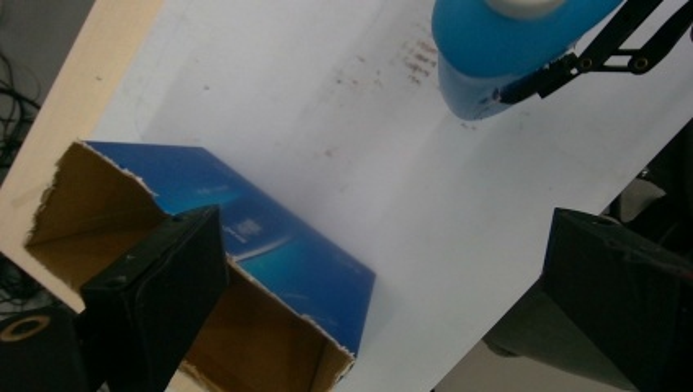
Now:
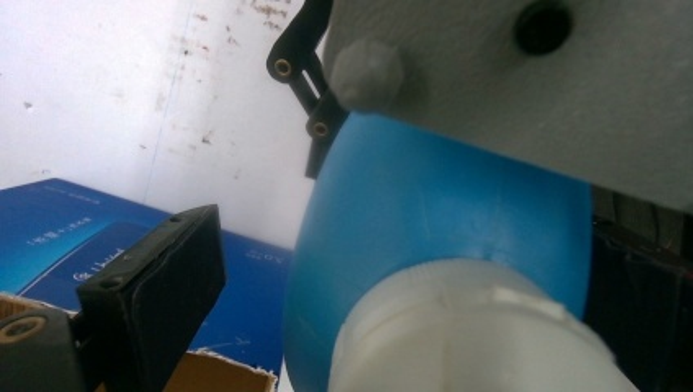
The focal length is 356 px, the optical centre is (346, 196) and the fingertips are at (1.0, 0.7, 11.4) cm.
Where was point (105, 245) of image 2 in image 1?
[234, 213]
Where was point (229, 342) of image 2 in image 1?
[324, 318]
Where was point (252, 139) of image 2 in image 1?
[366, 164]
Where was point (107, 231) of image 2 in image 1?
[239, 201]
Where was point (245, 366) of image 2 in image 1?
[335, 342]
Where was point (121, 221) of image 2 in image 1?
[247, 197]
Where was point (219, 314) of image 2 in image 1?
[316, 295]
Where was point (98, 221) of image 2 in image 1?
[233, 191]
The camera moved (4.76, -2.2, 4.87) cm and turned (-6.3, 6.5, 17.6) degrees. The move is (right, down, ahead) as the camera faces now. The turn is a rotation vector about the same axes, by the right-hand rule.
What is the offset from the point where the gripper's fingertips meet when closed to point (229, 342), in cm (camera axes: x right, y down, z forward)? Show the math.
Same point in image 1: (324, 318)
Lens distortion: small
Corrected for the turn = (324, 318) rotated by (6.3, -6.5, -17.6) degrees = (316, 284)
Parallax in x = 316 − 229 = 87 px
Pixels from centre = 316 − 346 = -30 px
Depth = (focal length × move right − pixels from centre × move ahead) / parallax = (356 × 4.76 − (-30) × 4.87) / 87 = (1694.56 − (-146.1)) / 87 = 1840.66 / 87 = 21.2 cm
Right of the camera = (x − centre x) × depth / focal length = (229 − 346) × 21.2 / 356 = -7.0 cm
Down from the camera = (y − centre y) × depth / focal length = (342 − 196) × 21.2 / 356 = 8.7 cm
From the fingertips = (right, down, depth) − fingertips = (-7.0, 8.7, 21.2) − (1.0, 0.7, 11.4) = (-8.0, 8.0, 9.8) cm
Between the fingers? no
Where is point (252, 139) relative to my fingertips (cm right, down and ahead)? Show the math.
Same point in image 1: (366, 164)
Lens distortion: small
Corrected for the turn = (366, 164) rotated by (6.3, -6.5, -17.6) degrees = (309, 126)
Parallax in x = 309 − 252 = 57 px
Pixels from centre = 309 − 346 = -37 px
Depth = (focal length × move right − pixels from centre × move ahead) / parallax = (356 × 4.76 − (-37) × 4.87) / 57 = (1694.56 − (-180.19)) / 57 = 1874.75 / 57 = 32.9 cm
Right of the camera = (x − centre x) × depth / focal length = (252 − 346) × 32.9 / 356 = -8.7 cm
Down from the camera = (y − centre y) × depth / focal length = (139 − 196) × 32.9 / 356 = -5.3 cm
From the fingertips = (right, down, depth) − fingertips = (-8.7, -5.3, 32.9) − (1.0, 0.7, 11.4) = (-9.7, -6.0, 21.5) cm
Between the fingers? no
